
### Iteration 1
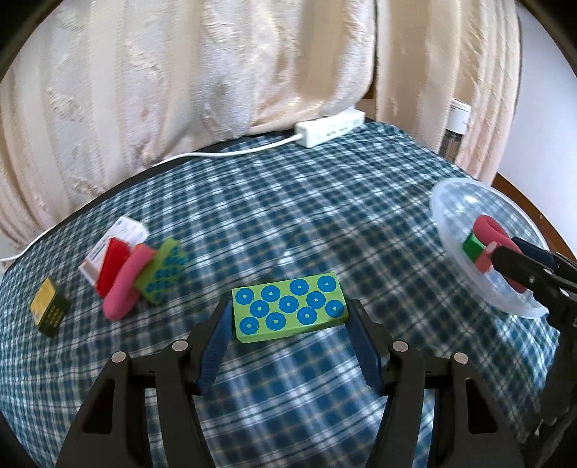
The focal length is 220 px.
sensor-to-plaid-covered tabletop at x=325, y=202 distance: 266 mm
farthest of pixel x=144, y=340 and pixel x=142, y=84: Pixel x=142, y=84

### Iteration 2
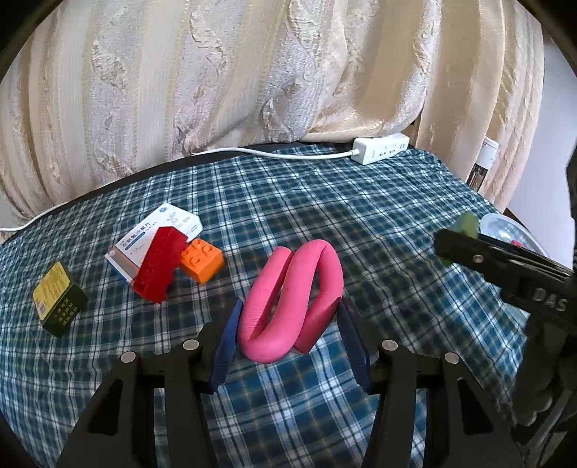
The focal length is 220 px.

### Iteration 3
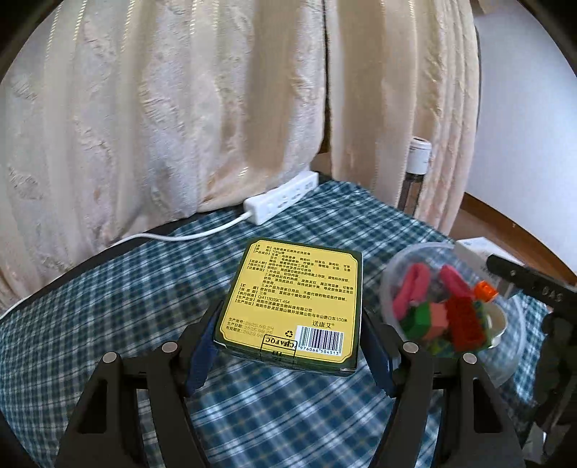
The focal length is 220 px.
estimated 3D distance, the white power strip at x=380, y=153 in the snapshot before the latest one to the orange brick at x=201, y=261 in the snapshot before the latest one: 375 mm
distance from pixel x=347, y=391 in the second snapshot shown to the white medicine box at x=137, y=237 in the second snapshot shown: 238 mm
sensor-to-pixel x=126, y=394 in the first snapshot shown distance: 44 mm
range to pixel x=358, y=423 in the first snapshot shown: 111 mm
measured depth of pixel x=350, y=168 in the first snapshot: 317 mm
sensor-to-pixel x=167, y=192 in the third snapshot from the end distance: 311 mm
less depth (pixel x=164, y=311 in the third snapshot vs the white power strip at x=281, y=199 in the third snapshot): Pixel x=164, y=311 in the third snapshot
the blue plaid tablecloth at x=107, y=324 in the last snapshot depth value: 220 mm
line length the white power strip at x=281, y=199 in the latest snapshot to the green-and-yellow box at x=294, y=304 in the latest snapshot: 331 mm
